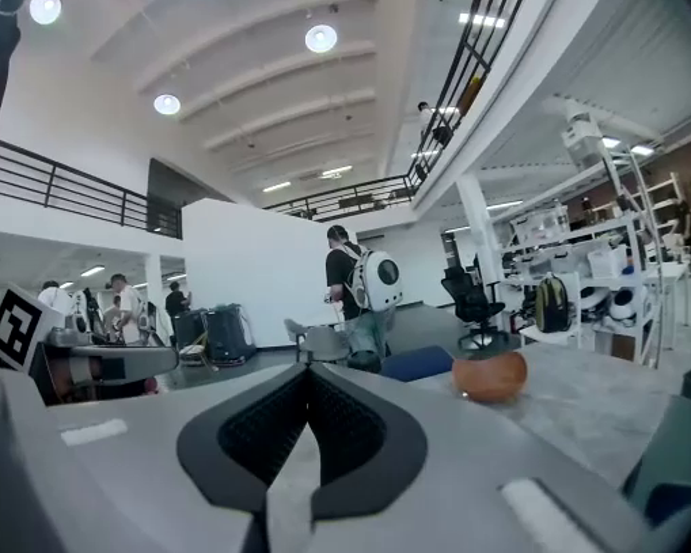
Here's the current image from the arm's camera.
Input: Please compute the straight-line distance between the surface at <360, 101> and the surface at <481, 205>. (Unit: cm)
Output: about 426.0 centimeters
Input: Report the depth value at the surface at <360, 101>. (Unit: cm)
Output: about 438.8 centimeters
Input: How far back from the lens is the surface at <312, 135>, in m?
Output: about 5.301 meters
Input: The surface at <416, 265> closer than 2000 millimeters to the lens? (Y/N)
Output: N
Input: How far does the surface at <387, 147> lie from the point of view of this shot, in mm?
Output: about 5295 millimeters
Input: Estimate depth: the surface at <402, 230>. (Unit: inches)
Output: about 221.1 inches
